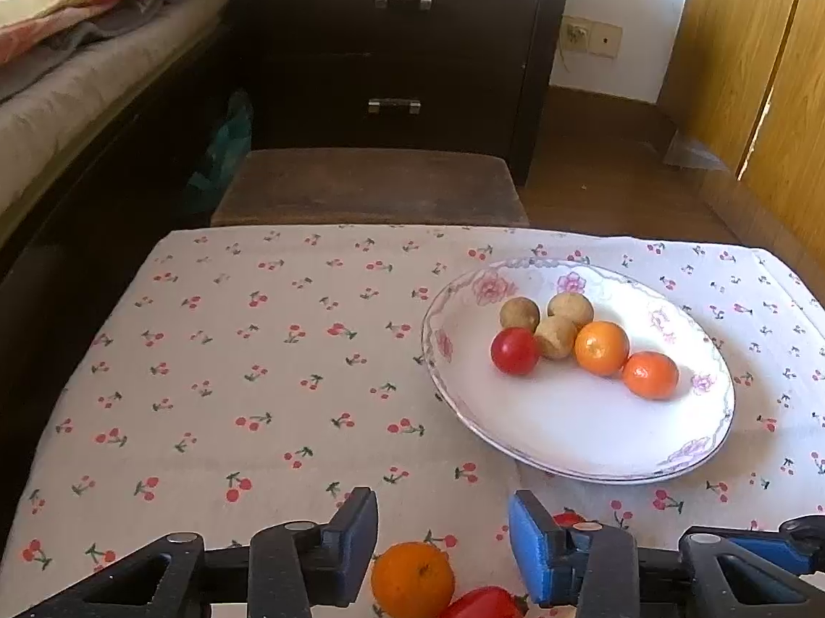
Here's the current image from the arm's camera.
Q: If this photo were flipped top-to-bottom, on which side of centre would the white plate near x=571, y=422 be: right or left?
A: right
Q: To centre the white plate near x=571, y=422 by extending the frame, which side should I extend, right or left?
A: right
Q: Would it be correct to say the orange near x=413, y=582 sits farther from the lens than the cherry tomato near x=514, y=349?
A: no
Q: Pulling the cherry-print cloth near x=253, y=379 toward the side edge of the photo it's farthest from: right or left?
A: right
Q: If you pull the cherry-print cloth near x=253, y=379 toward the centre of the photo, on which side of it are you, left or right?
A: right
